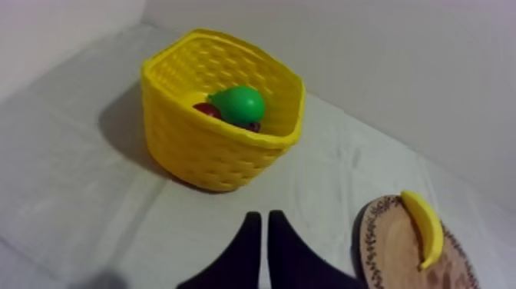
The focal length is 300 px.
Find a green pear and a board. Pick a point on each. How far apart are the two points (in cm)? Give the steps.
Green pear: at (240, 104), depth ≈ 40.6 cm
Board: at (398, 257), depth ≈ 37.1 cm
Gap in the image plane ≈ 31.2 cm
Depth gap = 40.6 - 37.1 = 3.5 cm
Distance = √(gap in the image plane² + depth gap²) = √(31.2² + 3.5²) = 31.4 cm
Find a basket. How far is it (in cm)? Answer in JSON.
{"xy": [200, 146], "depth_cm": 28.8}
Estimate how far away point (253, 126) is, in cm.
41.0
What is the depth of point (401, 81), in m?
0.601
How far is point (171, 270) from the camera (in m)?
0.258
